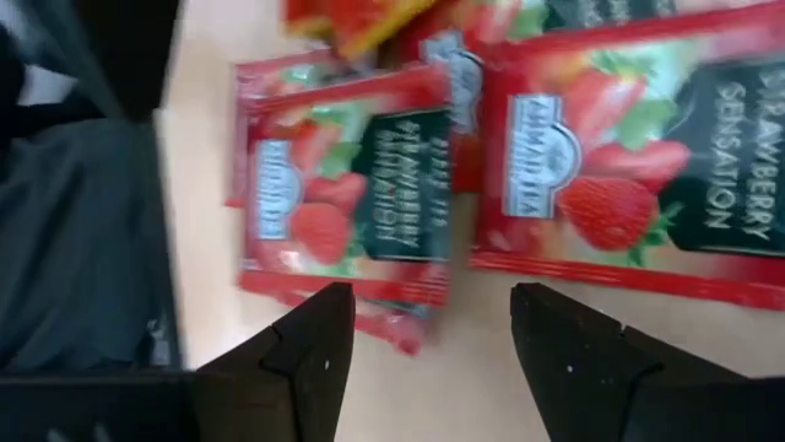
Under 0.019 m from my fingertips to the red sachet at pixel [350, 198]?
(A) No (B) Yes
(A)
